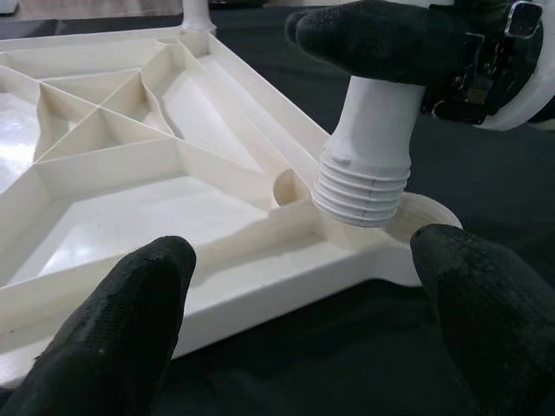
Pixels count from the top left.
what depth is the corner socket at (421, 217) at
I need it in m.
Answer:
0.222
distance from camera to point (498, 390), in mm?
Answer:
64
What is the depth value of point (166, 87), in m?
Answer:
0.408
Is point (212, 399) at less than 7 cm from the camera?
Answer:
Nope.
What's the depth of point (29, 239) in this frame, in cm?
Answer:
23.3
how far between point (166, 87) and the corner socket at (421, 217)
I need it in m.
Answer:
0.326
